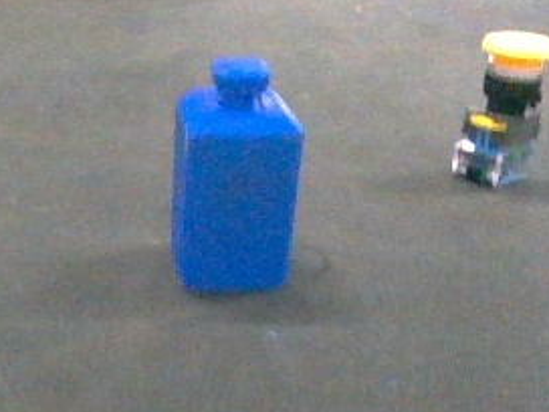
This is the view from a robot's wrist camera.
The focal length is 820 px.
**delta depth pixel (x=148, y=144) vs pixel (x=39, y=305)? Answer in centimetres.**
19.9 centimeters

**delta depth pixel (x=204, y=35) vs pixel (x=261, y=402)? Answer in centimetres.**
57.5 centimeters

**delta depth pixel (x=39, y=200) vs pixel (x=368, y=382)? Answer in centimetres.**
12.9 centimeters

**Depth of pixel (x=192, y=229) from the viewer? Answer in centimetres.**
33.9 centimeters

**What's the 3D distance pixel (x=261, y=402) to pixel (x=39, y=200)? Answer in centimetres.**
20.4 centimeters

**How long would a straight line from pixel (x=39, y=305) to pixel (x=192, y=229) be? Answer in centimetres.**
7.1 centimeters

